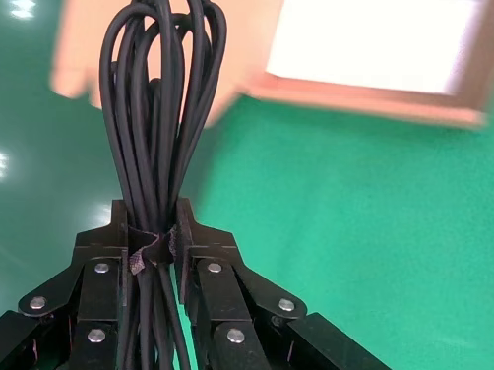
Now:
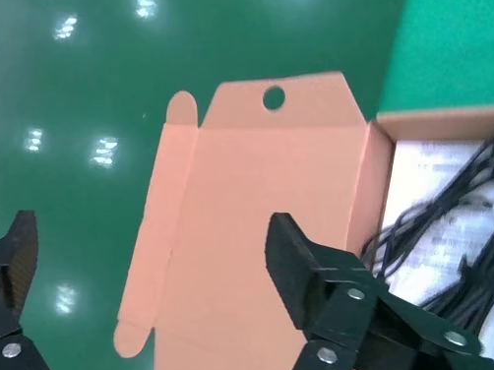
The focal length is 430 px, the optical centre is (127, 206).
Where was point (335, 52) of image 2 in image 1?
out of view
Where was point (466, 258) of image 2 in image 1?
out of view
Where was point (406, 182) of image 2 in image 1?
out of view
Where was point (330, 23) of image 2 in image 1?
out of view
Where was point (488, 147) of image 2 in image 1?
out of view
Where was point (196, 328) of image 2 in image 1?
[97, 40]
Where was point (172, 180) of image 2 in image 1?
out of view
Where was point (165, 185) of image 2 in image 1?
out of view
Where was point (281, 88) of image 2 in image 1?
out of view
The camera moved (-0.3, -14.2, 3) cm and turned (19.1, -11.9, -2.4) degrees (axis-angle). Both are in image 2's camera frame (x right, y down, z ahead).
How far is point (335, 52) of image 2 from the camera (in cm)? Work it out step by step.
Match in image 1: out of view, so can't triangulate
Depth ≈ 42.9 cm
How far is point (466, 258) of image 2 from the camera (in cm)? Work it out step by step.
Match in image 1: out of view, so can't triangulate
Depth ≈ 32.3 cm
